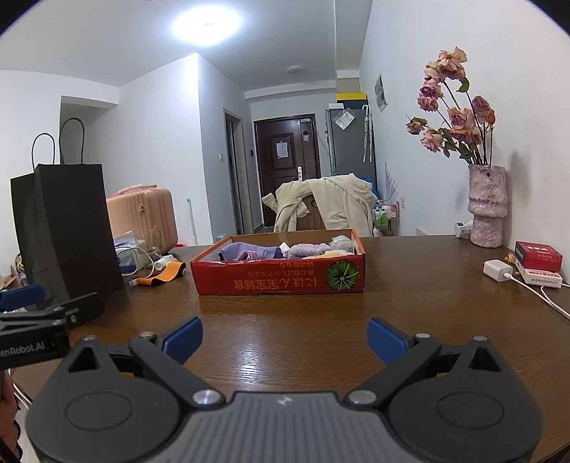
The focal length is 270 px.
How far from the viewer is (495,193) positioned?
1.793ft

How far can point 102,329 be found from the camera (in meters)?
0.387

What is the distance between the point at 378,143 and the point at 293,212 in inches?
74.75

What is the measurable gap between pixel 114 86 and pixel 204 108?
61.95 inches

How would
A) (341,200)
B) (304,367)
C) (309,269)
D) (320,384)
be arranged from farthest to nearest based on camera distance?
(341,200) > (309,269) > (304,367) > (320,384)

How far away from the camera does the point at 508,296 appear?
13.73 inches

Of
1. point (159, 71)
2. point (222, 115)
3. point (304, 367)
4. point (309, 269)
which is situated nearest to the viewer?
point (304, 367)

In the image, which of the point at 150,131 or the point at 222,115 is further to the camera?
the point at 222,115

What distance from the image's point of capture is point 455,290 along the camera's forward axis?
0.413 m

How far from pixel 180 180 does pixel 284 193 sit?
6.783 feet

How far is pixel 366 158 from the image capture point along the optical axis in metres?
2.946

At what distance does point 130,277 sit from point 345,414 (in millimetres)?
753

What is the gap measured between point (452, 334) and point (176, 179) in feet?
10.564

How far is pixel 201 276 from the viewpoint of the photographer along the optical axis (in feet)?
1.603

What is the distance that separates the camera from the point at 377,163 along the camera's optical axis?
2817mm

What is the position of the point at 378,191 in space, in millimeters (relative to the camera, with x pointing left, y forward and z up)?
(-1073, 2921, 768)

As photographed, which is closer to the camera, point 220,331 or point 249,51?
point 220,331

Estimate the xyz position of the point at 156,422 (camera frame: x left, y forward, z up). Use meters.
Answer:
(0.026, 0.041, -0.033)

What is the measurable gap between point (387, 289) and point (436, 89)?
0.556 metres

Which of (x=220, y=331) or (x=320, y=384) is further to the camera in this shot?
(x=220, y=331)

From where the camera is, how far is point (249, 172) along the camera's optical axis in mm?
4537

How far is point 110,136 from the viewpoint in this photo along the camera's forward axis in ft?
9.315

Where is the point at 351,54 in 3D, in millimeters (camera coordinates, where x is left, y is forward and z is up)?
(-819, 2571, 2581)
